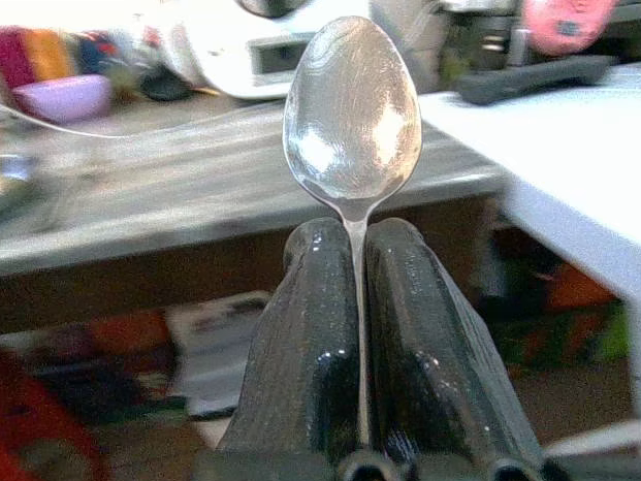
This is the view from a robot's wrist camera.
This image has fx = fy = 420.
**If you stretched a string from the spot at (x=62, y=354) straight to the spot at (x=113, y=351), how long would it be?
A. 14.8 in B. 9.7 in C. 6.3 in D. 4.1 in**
D

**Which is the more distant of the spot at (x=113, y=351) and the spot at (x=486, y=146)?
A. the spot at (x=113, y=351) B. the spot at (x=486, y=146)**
A

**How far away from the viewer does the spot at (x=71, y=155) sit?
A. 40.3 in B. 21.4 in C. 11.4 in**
B

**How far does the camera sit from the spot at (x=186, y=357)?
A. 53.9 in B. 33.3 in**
B

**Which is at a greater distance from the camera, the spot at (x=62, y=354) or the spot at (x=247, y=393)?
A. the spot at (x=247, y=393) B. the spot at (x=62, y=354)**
B

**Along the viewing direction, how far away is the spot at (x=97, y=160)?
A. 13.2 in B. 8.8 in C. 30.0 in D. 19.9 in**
D

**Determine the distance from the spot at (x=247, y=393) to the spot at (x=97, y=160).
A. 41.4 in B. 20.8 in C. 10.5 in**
B

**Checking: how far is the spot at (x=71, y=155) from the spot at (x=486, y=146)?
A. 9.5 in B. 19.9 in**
B

